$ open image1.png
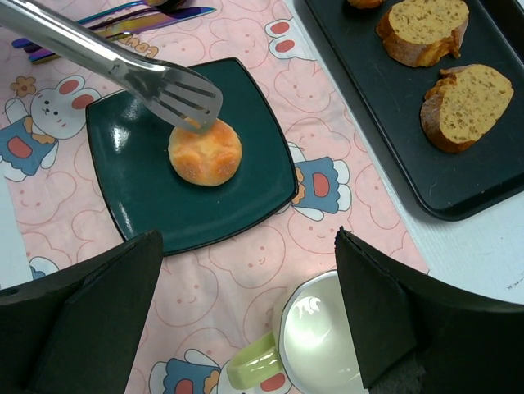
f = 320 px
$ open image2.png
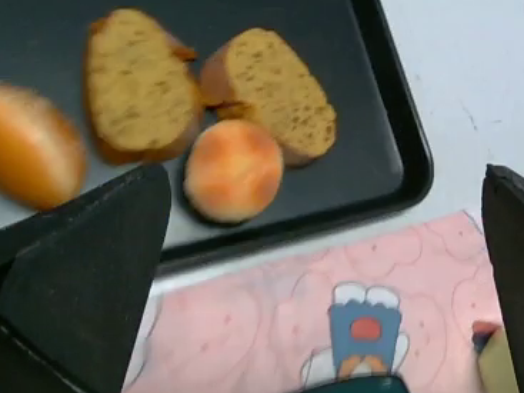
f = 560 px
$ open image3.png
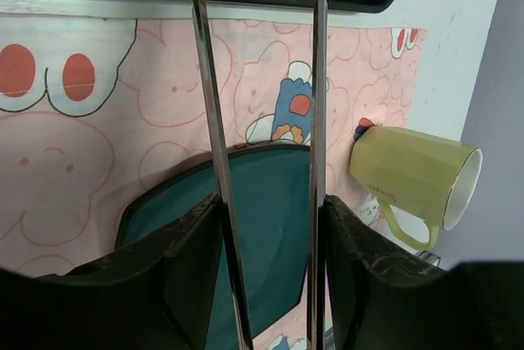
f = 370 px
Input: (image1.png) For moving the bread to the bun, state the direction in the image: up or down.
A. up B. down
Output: B. down
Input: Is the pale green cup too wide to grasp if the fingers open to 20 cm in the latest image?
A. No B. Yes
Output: A. No
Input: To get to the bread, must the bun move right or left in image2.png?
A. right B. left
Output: B. left
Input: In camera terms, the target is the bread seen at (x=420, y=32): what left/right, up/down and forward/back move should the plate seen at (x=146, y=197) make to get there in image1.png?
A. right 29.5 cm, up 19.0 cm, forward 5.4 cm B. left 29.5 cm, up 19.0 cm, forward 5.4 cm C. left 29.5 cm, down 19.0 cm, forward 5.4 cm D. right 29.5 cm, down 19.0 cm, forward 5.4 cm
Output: A. right 29.5 cm, up 19.0 cm, forward 5.4 cm
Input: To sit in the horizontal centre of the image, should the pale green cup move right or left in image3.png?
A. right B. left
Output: B. left
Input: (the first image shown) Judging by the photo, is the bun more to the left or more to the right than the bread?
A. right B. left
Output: B. left
